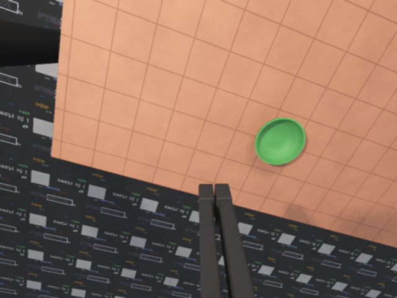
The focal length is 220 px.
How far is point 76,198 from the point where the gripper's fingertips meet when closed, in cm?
136.0

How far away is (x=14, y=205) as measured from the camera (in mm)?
1278

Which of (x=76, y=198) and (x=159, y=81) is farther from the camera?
(x=76, y=198)

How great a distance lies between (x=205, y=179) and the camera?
0.439 meters

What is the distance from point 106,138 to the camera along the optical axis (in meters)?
0.398

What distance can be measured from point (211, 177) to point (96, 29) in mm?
318

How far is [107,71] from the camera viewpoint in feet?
1.157

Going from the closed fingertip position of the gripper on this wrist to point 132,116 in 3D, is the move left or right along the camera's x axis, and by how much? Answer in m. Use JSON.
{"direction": "left", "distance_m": 0.127}

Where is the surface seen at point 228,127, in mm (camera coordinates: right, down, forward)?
(56, -40, 396)

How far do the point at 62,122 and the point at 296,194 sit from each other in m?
0.474

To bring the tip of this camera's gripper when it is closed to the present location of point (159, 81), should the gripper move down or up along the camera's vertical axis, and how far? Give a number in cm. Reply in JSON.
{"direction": "up", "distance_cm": 14.3}

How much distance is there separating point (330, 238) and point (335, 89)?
1.433 m

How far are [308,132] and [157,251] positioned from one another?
4.455 ft

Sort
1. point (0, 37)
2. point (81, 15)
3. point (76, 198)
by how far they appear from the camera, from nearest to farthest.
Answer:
point (81, 15)
point (0, 37)
point (76, 198)

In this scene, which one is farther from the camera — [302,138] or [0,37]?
[0,37]

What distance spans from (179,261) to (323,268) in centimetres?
103.5

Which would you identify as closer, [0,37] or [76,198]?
[0,37]

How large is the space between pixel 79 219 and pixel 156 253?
534mm

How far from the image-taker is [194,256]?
1.482 m

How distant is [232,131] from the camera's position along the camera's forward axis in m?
0.399

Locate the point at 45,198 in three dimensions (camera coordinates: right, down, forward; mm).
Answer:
(-886, 286, 1263)

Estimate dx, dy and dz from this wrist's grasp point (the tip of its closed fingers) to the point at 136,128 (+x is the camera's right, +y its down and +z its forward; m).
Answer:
(-0.122, -0.069, 0.249)

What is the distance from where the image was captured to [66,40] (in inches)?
13.13

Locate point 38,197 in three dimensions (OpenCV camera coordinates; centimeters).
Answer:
(-92.3, 28.1, 126.0)

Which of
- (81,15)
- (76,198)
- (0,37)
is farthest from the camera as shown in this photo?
(76,198)

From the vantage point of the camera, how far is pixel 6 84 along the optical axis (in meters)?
1.009

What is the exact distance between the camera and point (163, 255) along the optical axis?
146.9 cm
